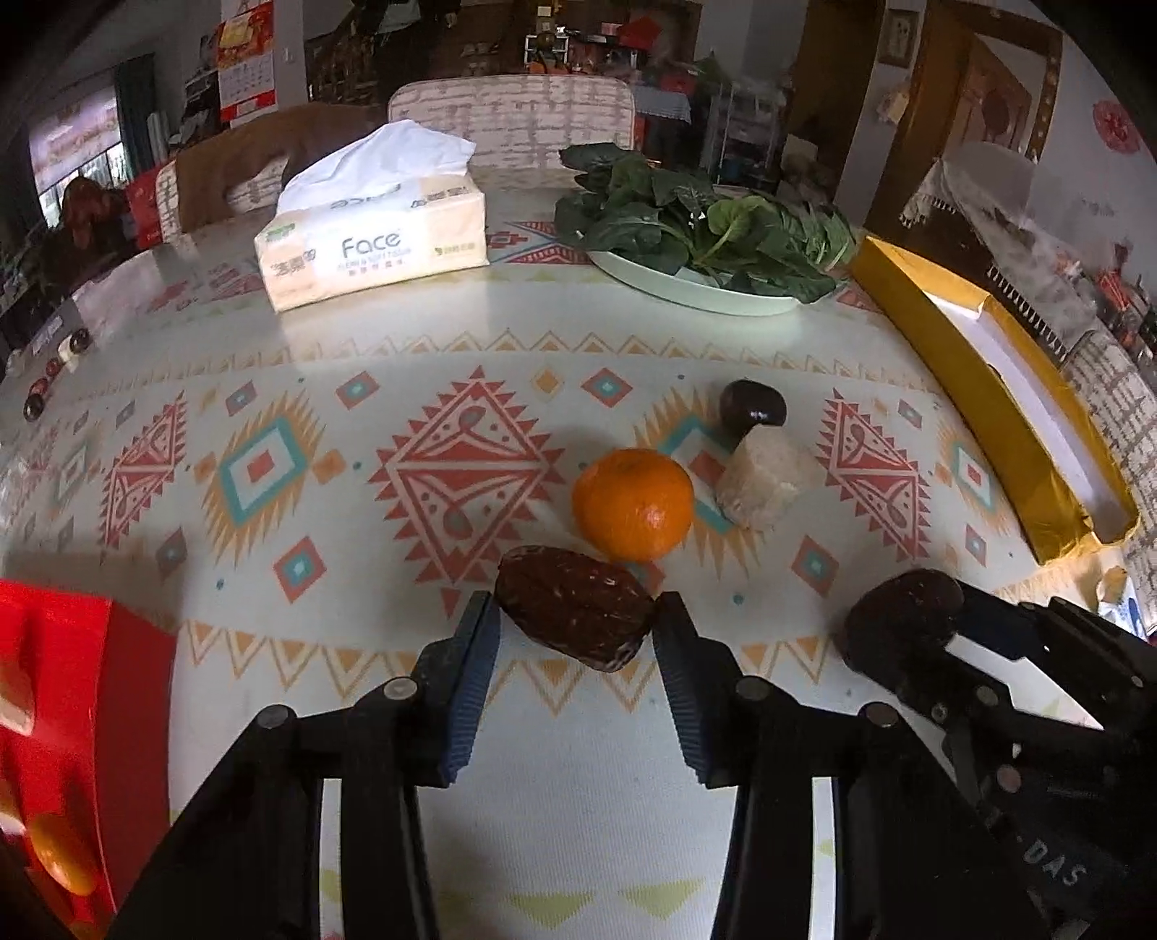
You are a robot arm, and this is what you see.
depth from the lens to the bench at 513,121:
53cm
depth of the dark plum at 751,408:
16cm
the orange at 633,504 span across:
3cm
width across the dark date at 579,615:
3cm
